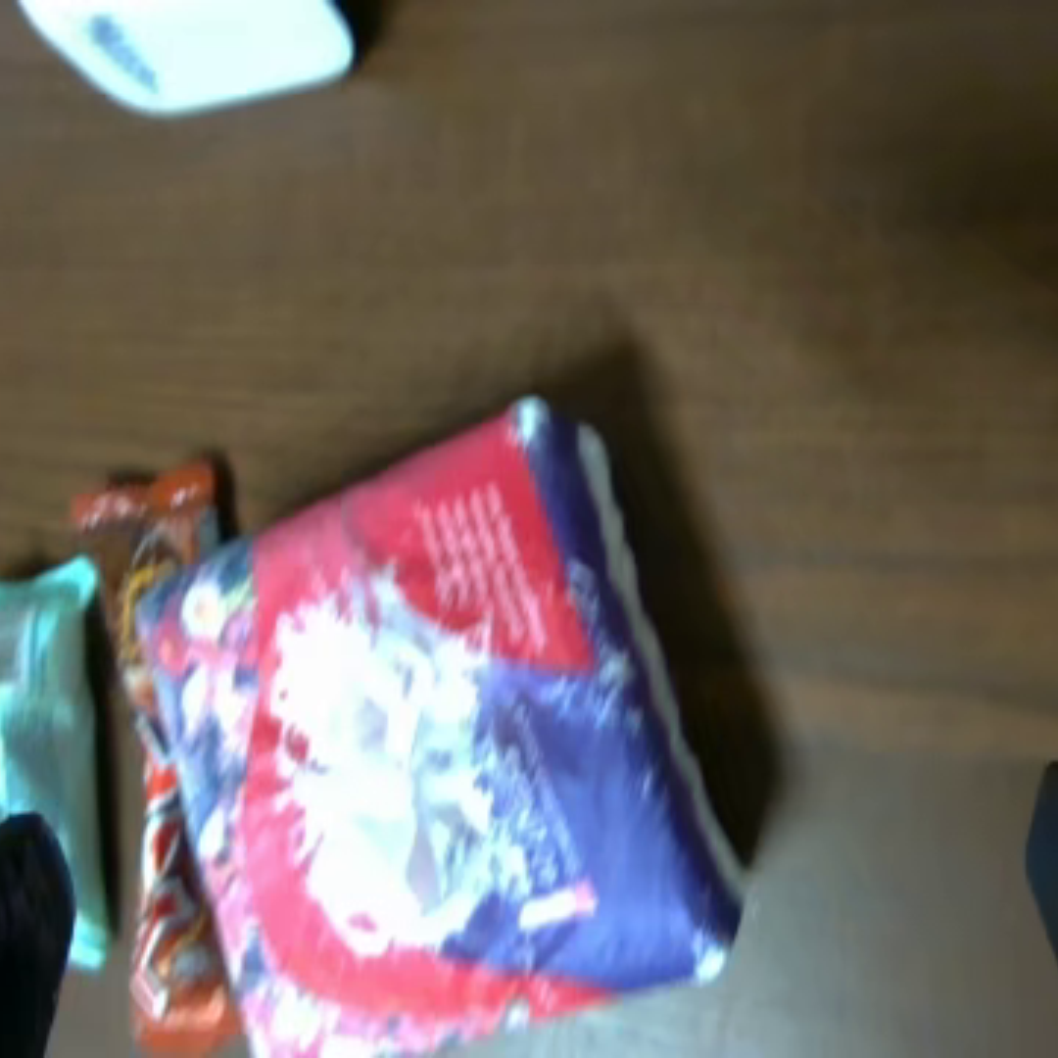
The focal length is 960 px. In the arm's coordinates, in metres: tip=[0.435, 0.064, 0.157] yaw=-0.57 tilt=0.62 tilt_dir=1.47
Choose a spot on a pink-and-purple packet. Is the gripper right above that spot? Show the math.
Pink-and-purple packet: at (465, 853)
Spot straight below the gripper: (696, 740)
Error right in the image ≈ -0.046 m
Error up in the image ≈ -0.023 m
Image right, in the arm's axes = (cos(yaw), sin(yaw)) = (cos(-0.57), sin(-0.57)) = (0.842, -0.540)
Image up, in the arm's axes = (-sin(yaw), cos(yaw)) = (0.540, 0.842)
Move = error right × image right + error up × image up = -0.046 × (0.842, -0.540) + (-0.023) × (0.540, 0.842) = (-0.051, 0.005) m
Target = tip + move = (0.435, 0.064) + (-0.051, 0.005) = (0.384, 0.069) m
Length of the move = √((-0.051)² + 0.005²) = 0.051 m
Lined up (within 0.02 m)? 0.051 ≥ 0.02, so no
